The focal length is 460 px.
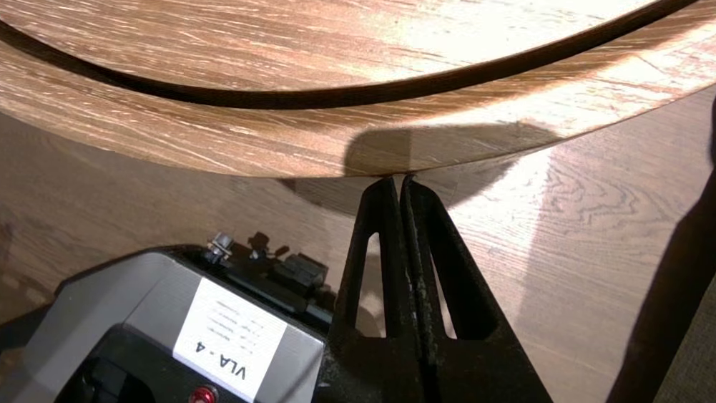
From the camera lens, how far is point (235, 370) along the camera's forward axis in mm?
465

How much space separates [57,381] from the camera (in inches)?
19.81

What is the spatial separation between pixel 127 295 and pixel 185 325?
7.6 cm

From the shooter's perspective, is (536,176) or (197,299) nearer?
(197,299)

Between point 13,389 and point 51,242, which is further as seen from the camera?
point 51,242

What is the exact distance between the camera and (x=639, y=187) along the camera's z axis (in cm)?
60.1

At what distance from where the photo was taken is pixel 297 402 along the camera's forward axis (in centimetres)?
45.3

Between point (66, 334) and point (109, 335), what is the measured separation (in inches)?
2.22

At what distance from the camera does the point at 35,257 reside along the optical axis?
80.8 centimetres

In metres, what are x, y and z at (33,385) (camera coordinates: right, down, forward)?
(-0.369, 0.209, 0.509)

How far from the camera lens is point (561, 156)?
2.038 ft

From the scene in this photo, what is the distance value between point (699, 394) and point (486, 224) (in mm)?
294

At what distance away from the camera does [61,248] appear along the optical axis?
2.616ft

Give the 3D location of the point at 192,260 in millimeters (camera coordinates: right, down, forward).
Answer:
(-178, 63, 490)

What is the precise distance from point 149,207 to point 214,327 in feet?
1.230

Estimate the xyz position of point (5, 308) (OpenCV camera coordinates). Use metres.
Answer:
(-0.648, 0.197, 0.823)

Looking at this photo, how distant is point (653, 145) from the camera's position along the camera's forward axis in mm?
599

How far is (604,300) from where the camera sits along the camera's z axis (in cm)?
60.9

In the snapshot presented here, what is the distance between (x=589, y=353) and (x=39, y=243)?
908mm

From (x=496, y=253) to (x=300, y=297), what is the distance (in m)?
0.287

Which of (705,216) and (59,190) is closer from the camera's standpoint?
(705,216)
